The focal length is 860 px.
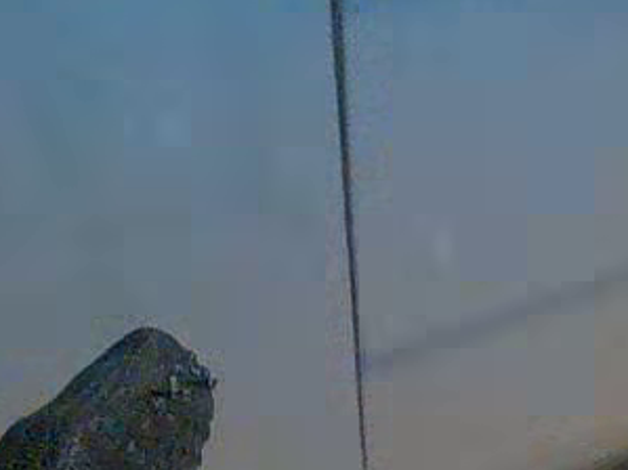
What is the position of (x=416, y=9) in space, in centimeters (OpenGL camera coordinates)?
(5.2, 11.3, -44.1)

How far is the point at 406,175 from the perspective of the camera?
19.81 inches

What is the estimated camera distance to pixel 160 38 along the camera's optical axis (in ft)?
1.320

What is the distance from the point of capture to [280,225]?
19.24 inches

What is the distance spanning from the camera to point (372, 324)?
565mm

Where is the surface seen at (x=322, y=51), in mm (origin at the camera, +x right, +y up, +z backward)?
(5, 90, -437)

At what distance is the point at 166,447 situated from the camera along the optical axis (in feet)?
0.300

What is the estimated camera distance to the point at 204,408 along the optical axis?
0.104 meters

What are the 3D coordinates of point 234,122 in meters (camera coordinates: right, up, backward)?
(-0.039, 0.055, -0.441)

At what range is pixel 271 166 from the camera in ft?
1.526

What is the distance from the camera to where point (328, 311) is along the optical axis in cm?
54.3

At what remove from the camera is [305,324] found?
54.2 cm
